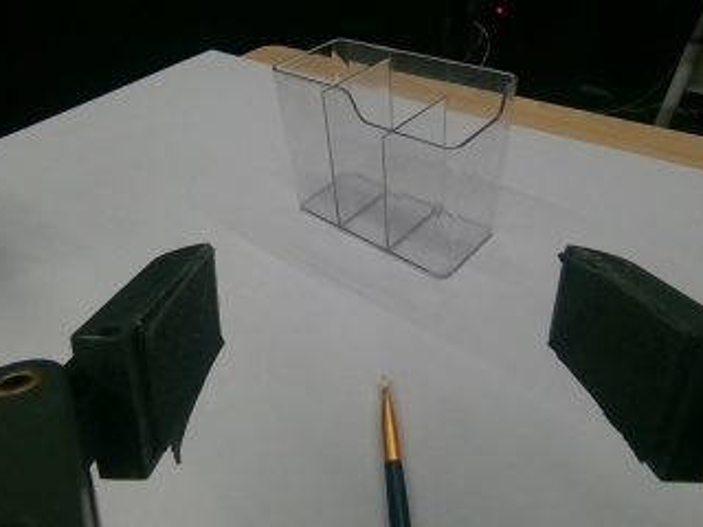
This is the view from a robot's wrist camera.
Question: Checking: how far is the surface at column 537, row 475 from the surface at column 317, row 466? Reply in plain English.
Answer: My estimate is 92 mm.

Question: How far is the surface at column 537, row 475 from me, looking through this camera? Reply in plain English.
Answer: The surface at column 537, row 475 sits about 196 mm away.

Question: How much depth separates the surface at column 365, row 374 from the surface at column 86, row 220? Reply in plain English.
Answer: The gap is 120 mm.

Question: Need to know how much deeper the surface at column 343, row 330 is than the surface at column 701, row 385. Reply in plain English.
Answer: Something like 193 mm.

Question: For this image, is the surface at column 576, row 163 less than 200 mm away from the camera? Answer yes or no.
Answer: No

